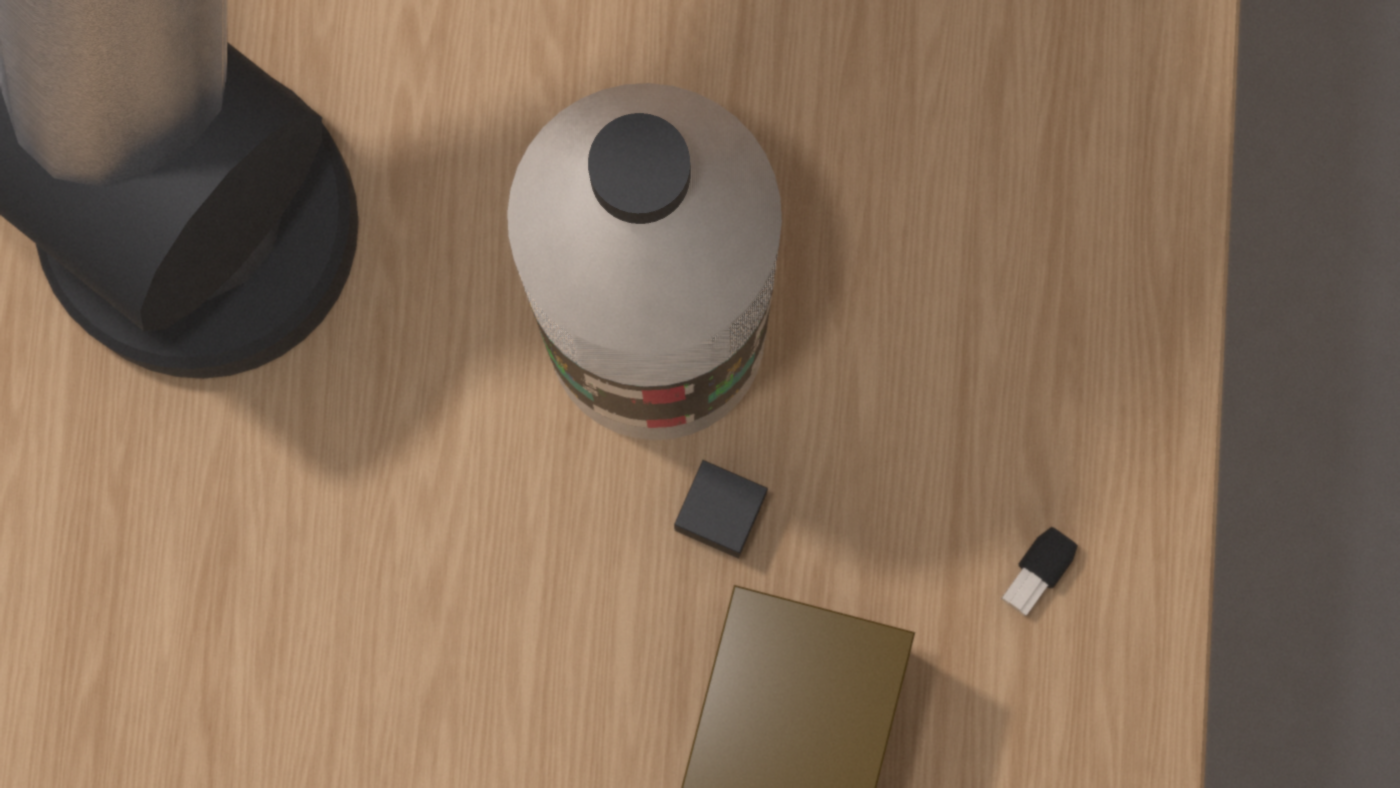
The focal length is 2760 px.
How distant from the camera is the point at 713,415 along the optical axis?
108.3cm

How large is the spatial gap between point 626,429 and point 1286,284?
2.721ft

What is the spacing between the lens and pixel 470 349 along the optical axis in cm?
111.3

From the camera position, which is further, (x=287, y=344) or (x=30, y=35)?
(x=287, y=344)

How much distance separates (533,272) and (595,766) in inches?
11.24

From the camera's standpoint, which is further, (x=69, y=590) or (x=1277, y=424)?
(x=1277, y=424)

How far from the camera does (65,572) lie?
3.613ft

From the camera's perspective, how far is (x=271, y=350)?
1090 millimetres

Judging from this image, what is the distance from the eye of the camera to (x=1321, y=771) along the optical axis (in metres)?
1.758

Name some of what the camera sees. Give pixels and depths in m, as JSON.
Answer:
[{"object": "block", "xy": [720, 509], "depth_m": 1.076}]

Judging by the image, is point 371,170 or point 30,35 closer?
point 30,35

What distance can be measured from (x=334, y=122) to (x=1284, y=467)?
859 millimetres

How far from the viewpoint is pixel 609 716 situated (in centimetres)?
109.3

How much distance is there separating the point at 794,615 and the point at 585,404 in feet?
0.423

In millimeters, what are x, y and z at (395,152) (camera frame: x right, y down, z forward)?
(-124, -98, 1125)

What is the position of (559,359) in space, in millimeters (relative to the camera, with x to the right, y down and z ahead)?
(-51, -12, 992)

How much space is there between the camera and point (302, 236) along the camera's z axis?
3.557 feet

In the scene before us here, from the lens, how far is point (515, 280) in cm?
111.7
